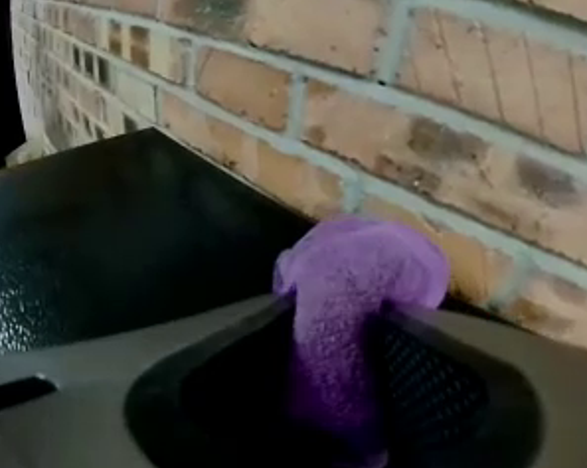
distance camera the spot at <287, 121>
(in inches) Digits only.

8.1

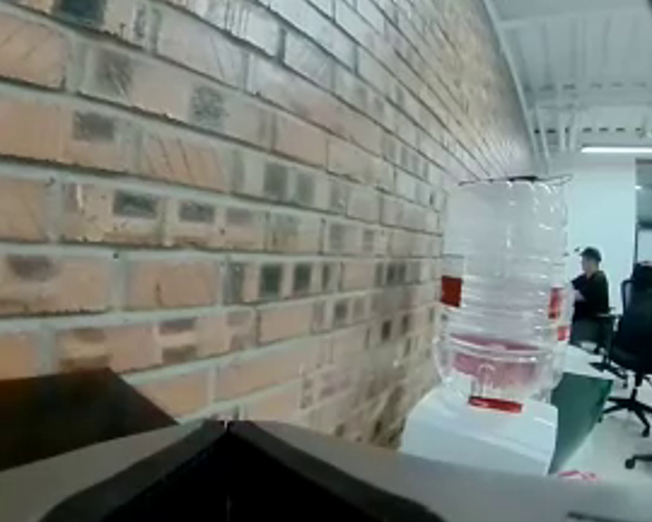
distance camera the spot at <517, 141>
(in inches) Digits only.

105.0

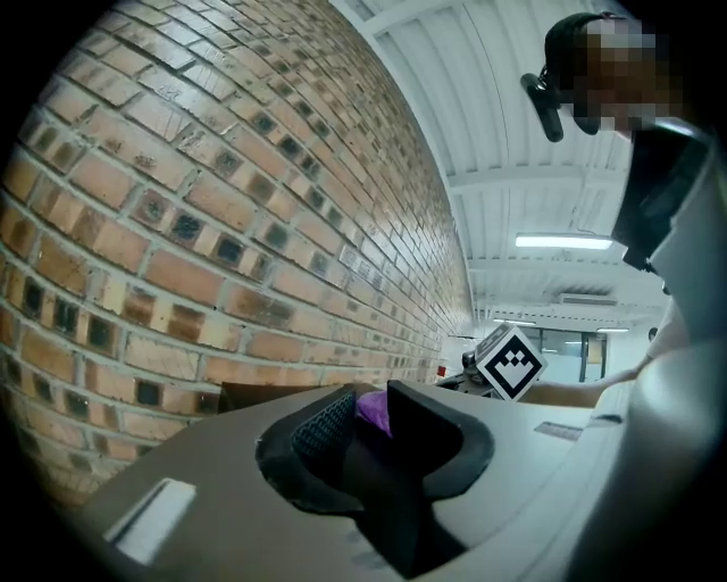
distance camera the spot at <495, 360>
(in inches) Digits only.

6.0

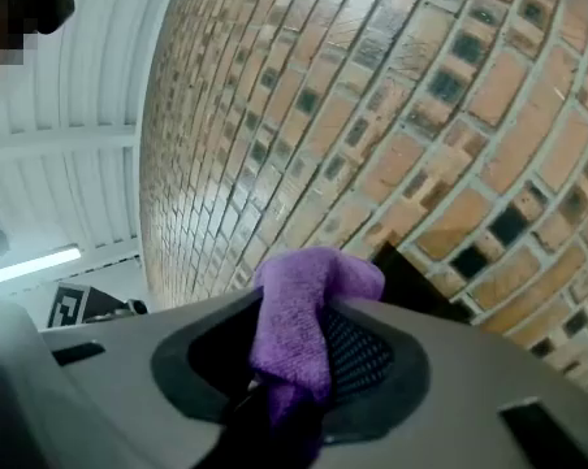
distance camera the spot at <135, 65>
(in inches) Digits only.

34.4

